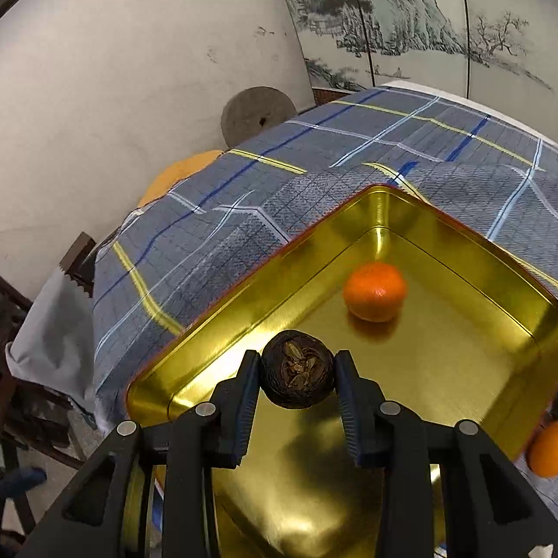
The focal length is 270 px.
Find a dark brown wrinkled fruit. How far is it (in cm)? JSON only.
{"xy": [297, 368], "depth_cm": 10.4}
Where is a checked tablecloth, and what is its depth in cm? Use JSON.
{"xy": [386, 137], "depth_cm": 29.4}
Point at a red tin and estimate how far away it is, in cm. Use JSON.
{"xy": [516, 277], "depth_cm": 12.5}
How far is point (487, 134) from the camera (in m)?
0.267
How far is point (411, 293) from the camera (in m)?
0.178
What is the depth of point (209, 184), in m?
0.323
